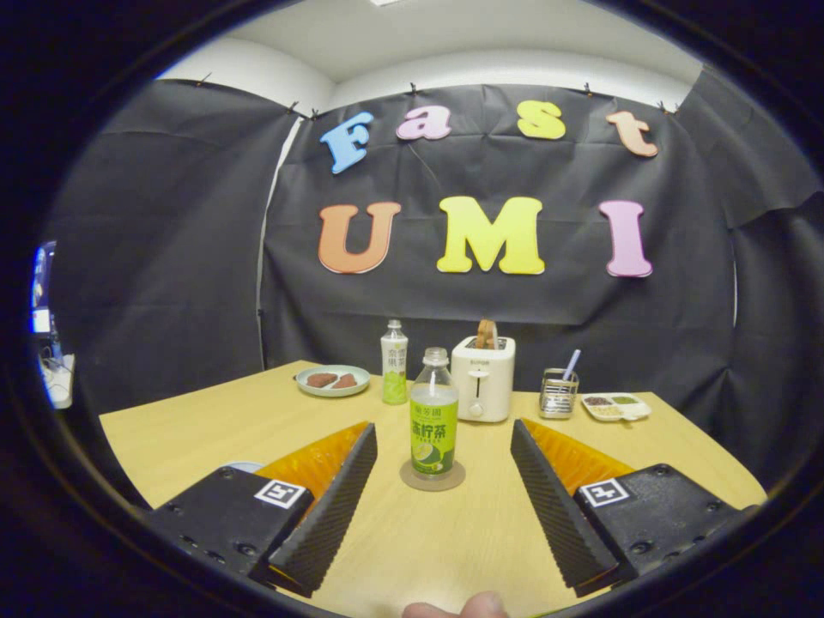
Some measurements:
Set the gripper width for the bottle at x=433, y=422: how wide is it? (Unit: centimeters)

5.4cm

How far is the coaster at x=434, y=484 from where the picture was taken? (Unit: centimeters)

29.4cm

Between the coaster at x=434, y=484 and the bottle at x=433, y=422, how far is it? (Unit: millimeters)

112mm

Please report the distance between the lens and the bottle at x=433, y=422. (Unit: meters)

0.293m

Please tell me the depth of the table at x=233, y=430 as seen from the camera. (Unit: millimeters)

326mm

